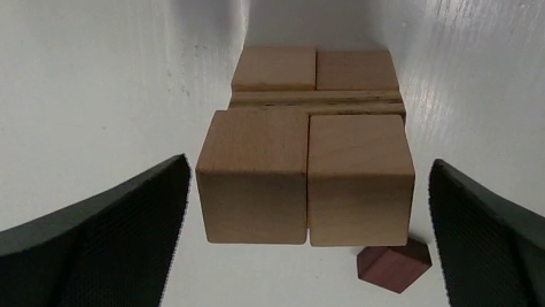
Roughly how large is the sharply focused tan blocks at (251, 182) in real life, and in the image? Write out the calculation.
Real span ~ 4.2 cm
Opposite edges: (251, 243), (253, 108)
Span in the image = sqrt((253 - 251)**2 + (243 - 108)**2) = 135 px
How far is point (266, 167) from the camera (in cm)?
12.3
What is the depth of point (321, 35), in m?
0.178
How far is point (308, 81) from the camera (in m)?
0.158
